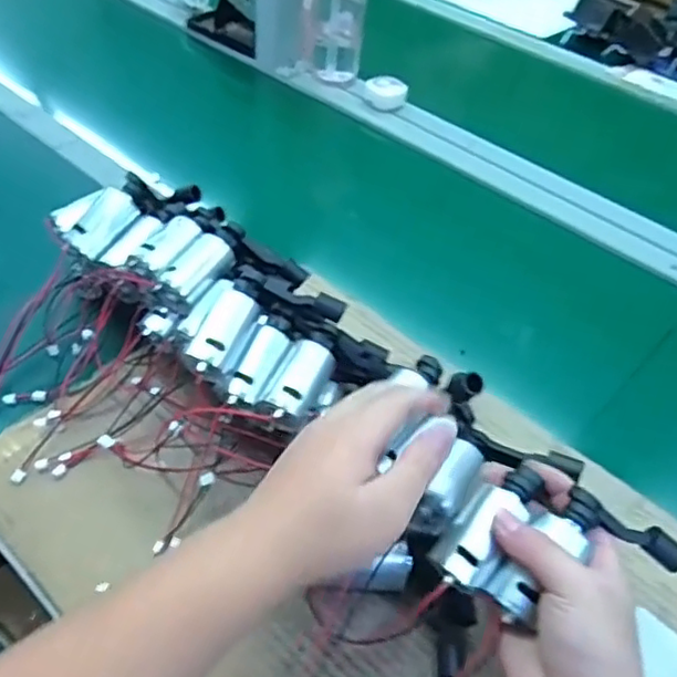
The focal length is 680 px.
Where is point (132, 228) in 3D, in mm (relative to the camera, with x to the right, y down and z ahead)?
(-172, -92, 567)

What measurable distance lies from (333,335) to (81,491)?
22.1 centimetres

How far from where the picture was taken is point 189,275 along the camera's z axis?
0.522 m

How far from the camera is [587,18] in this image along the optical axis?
3.665 feet

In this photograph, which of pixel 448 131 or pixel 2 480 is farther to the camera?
pixel 448 131

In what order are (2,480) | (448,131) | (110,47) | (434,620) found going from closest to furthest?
(434,620)
(2,480)
(448,131)
(110,47)

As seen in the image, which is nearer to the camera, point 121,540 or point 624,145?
point 121,540

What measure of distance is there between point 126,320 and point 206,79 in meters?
0.761

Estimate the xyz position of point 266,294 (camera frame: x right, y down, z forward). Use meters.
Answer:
(-0.054, -0.032, 0.503)

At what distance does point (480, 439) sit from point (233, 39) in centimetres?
84.8

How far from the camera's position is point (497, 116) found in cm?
165.1

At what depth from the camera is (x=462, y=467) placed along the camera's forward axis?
0.432 metres

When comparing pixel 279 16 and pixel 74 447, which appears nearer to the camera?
pixel 74 447

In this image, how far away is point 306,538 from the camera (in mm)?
337

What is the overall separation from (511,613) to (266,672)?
0.156 meters

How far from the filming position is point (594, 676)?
1.095 feet

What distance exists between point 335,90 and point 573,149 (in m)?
0.754

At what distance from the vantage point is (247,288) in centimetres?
49.6

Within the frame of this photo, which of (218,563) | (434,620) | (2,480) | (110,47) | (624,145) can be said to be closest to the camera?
(218,563)

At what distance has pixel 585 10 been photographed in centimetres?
111.5

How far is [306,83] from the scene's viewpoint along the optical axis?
1.000 metres

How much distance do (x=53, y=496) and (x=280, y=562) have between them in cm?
24.4

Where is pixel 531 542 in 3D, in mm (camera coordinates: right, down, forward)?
(104, 110, 366)
